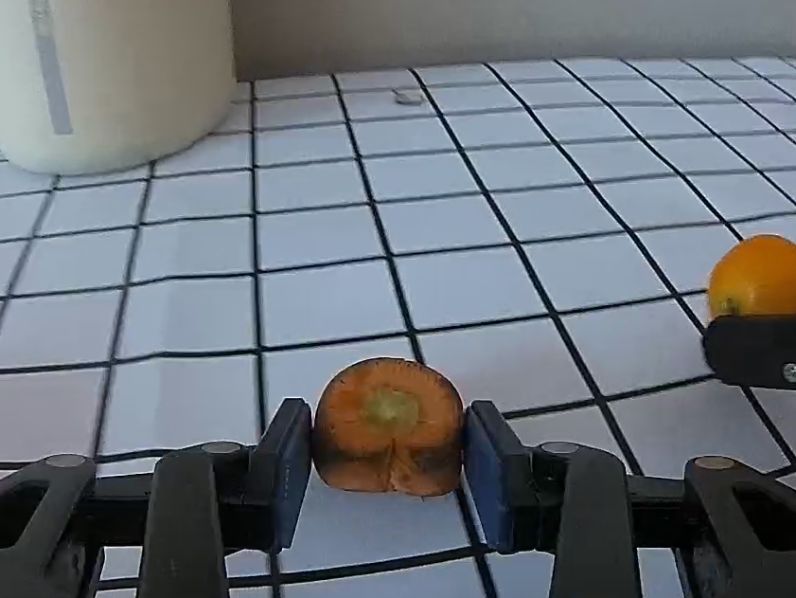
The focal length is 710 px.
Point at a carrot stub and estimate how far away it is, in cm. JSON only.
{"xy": [388, 439], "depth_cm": 14.5}
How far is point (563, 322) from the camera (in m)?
0.227
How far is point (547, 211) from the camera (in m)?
0.283
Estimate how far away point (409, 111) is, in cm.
36.6
